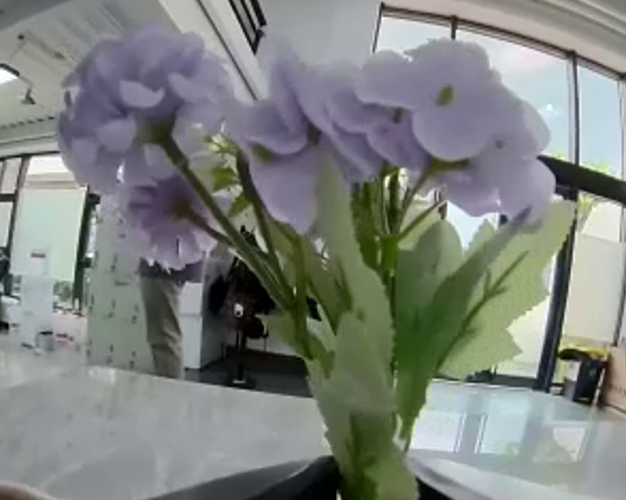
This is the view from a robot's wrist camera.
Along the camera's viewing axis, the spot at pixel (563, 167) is 315 cm out.
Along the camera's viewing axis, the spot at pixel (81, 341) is 351 cm out.
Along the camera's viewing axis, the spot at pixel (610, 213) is 305 cm out.
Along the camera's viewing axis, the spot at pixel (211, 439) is 35 cm out.
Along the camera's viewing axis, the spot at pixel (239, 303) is 246 cm out.
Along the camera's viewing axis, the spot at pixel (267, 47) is 355 cm out.
